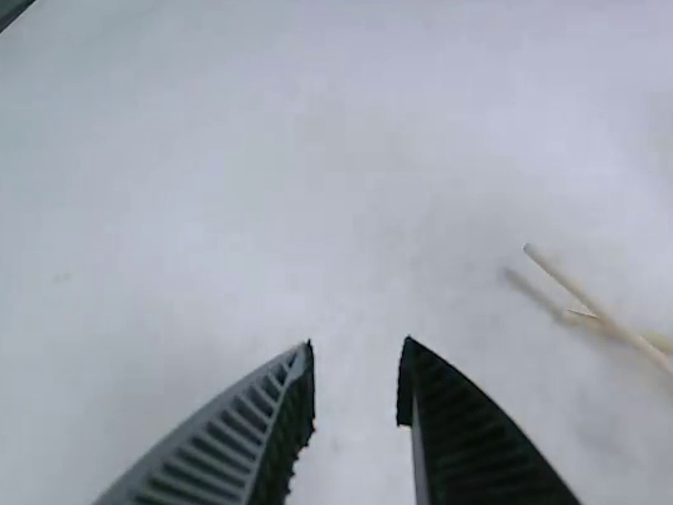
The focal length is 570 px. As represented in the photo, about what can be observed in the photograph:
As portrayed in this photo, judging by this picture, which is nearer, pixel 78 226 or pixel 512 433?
pixel 512 433

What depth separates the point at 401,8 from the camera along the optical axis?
412 millimetres

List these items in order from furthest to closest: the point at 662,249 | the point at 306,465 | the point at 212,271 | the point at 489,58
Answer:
the point at 489,58
the point at 212,271
the point at 662,249
the point at 306,465

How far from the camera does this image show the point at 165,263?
293 millimetres

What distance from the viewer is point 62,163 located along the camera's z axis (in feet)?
1.178

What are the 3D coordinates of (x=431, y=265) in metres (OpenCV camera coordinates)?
(0.045, 0.006, 0.265)

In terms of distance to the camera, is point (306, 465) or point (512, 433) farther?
point (306, 465)

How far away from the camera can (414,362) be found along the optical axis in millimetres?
125

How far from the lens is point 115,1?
0.489 m

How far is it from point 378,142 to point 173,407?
179 mm

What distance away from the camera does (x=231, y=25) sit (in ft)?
1.423

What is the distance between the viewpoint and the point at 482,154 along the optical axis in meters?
0.306

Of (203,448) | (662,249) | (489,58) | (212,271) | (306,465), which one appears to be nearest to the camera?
(203,448)

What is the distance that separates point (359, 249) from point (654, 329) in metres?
0.131

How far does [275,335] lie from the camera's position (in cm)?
25.5

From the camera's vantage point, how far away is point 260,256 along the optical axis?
0.286 m

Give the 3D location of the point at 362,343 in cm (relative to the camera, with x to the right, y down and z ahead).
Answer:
(1.1, 3.9, 24.5)

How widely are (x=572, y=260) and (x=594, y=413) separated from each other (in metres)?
0.072

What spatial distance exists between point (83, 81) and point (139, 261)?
7.55 inches

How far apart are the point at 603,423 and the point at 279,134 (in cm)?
23.2

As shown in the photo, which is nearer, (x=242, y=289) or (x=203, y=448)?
(x=203, y=448)

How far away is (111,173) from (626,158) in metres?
0.288

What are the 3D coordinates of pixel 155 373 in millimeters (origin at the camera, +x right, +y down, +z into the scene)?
(-80, 53, 253)
